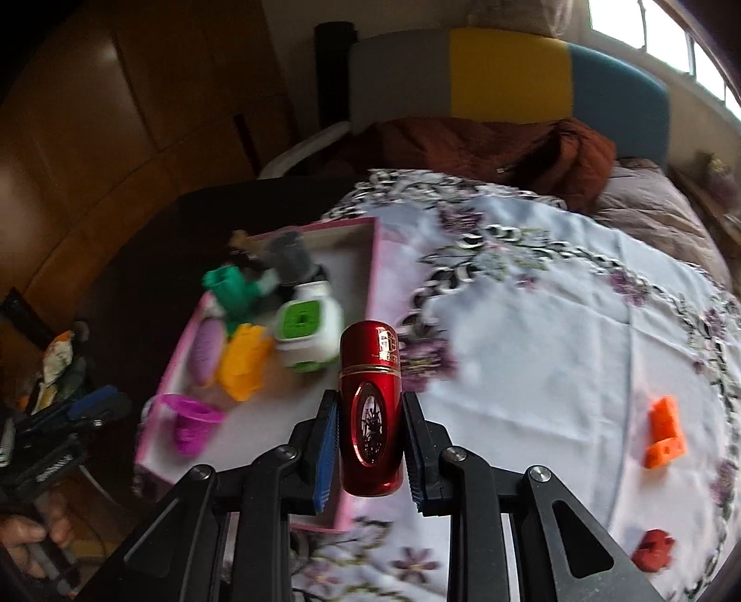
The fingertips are 7.1 centimetres off the table.
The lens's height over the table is 19.4 centimetres.
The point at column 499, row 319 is 0.0 centimetres above the table.
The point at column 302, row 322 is 4.4 centimetres above the table.
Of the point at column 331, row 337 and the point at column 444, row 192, the point at column 444, row 192 is lower.
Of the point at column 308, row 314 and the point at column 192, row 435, the point at column 192, row 435 is lower.
